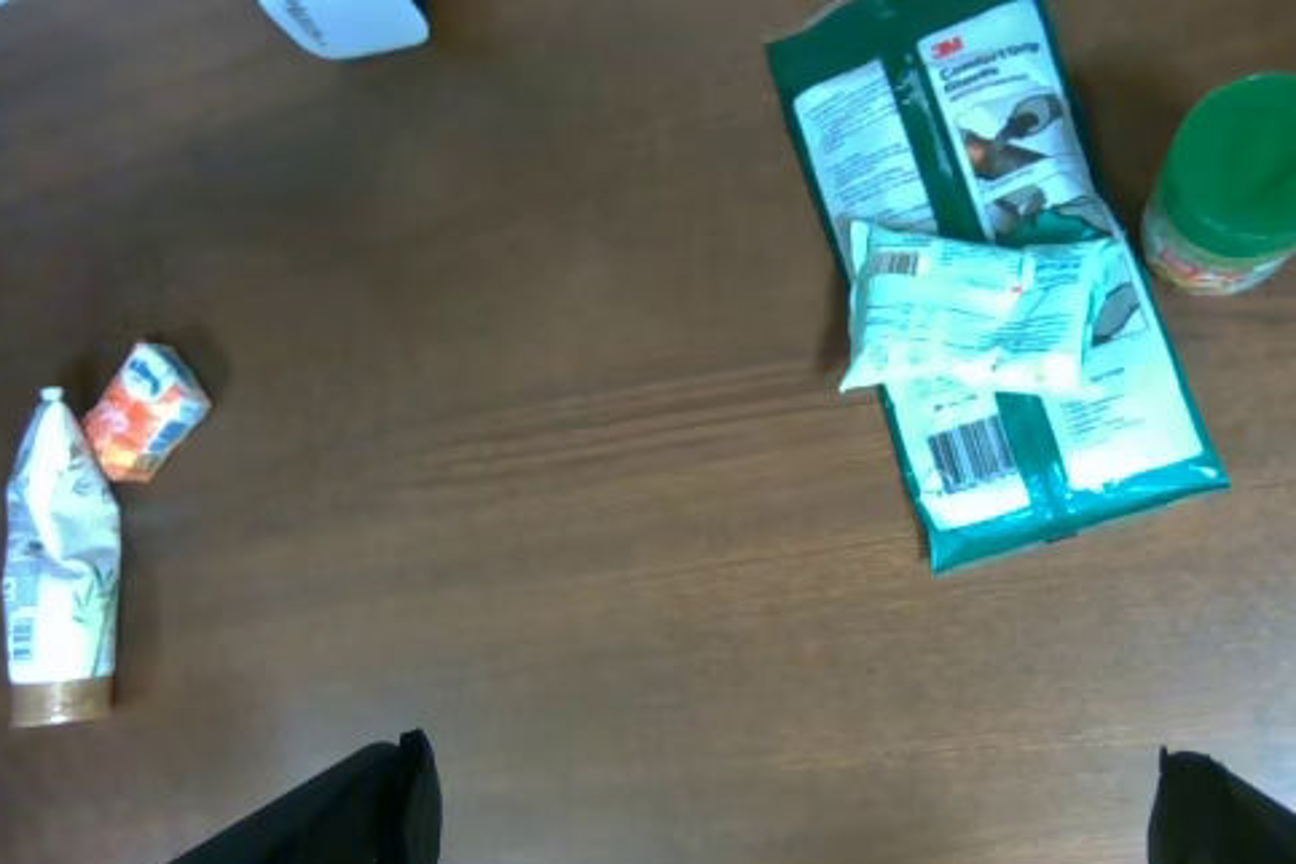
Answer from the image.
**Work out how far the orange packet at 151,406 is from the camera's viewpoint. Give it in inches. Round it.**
around 21in

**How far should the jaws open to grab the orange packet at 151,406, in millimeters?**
around 54mm

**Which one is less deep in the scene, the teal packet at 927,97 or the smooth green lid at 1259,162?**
the smooth green lid

